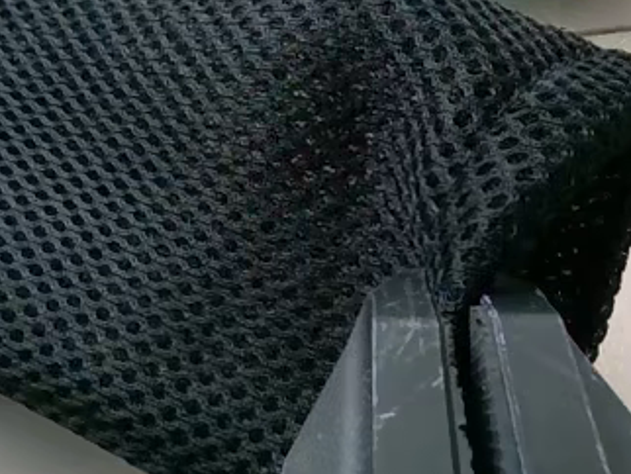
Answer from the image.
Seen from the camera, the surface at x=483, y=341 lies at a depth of 0.070 m.
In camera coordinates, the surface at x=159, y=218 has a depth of 0.114 m.
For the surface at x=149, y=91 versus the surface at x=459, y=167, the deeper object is the surface at x=149, y=91.
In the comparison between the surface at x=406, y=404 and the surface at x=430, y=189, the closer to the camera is the surface at x=406, y=404.
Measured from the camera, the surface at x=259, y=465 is 0.096 m away.
